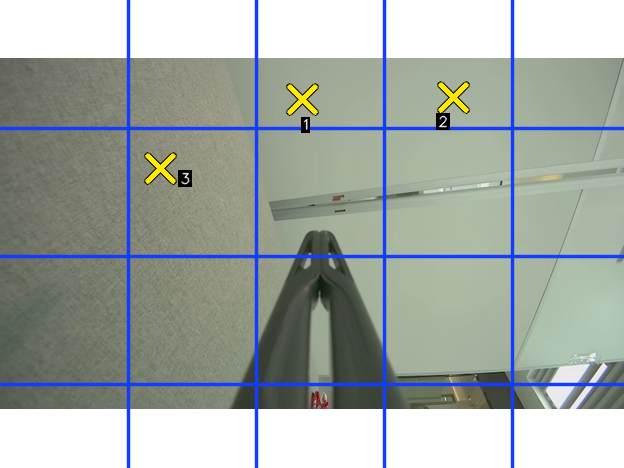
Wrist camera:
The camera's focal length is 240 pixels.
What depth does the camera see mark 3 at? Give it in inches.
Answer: 7 inches
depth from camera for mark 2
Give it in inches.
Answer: 23 inches
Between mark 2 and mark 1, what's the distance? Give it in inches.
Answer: 15 inches
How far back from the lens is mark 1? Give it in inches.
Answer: 25 inches
